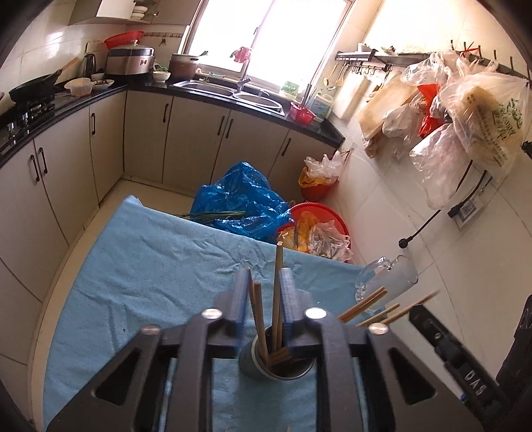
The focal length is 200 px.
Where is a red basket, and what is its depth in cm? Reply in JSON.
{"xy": [336, 218], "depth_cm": 86.7}
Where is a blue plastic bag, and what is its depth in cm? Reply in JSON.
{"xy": [239, 199], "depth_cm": 75.5}
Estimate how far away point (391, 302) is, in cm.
56.2
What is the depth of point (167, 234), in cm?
38.1
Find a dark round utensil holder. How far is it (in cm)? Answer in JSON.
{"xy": [250, 364], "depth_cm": 23.1}
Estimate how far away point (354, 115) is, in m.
1.07
